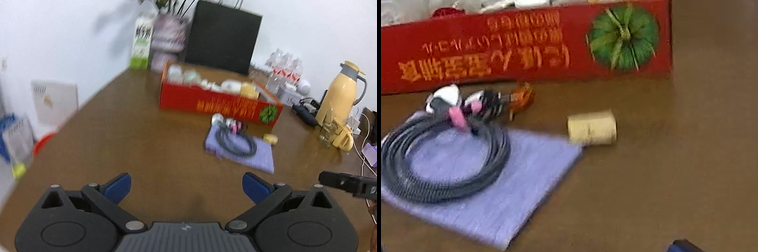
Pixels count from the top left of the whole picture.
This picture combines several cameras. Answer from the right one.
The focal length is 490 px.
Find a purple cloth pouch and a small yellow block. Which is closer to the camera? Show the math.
Purple cloth pouch: pixel (506, 207), depth ≈ 28.9 cm
Small yellow block: pixel (593, 128), depth ≈ 32.5 cm
Depths: 28.9 < 32.5
Closer to the camera: purple cloth pouch
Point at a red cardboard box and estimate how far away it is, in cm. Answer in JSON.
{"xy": [500, 57], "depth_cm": 40.5}
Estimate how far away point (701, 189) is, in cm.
27.8
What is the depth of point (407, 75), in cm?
43.1
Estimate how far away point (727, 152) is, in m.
0.30
